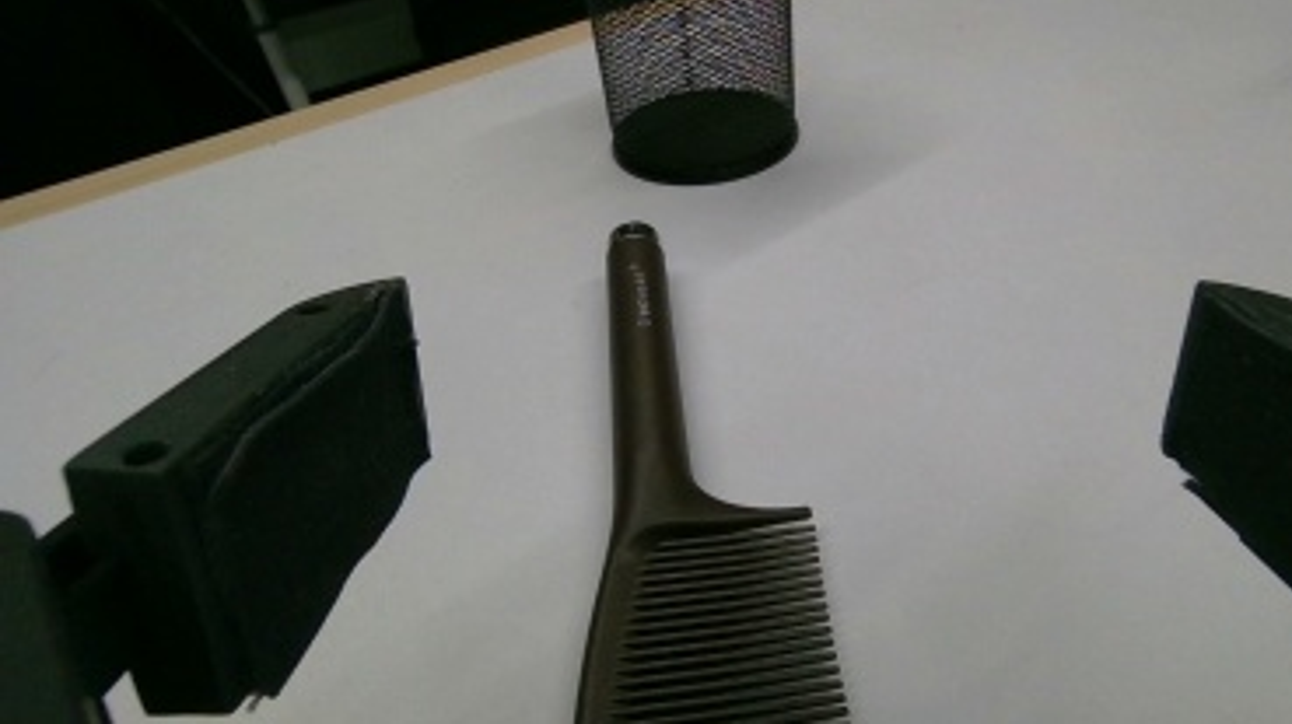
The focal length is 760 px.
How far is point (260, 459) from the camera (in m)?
0.064
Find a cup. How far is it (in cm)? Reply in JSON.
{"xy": [691, 33], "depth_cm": 27.5}
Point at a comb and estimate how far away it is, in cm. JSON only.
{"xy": [677, 498], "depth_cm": 17.6}
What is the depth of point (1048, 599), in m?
0.160
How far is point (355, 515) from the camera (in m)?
0.077
